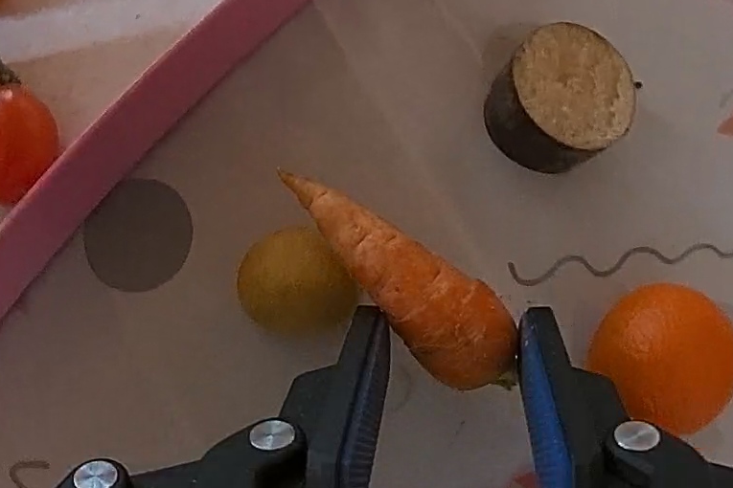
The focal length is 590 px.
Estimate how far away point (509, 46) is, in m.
0.180
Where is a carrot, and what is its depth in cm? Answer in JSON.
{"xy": [408, 279], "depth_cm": 11.4}
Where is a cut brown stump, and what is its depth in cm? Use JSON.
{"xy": [561, 98], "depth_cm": 14.7}
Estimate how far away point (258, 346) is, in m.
0.136
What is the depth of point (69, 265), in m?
0.132
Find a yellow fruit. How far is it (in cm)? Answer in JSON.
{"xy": [288, 279], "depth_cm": 12.5}
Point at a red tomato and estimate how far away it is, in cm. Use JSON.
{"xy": [11, 145], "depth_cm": 11.6}
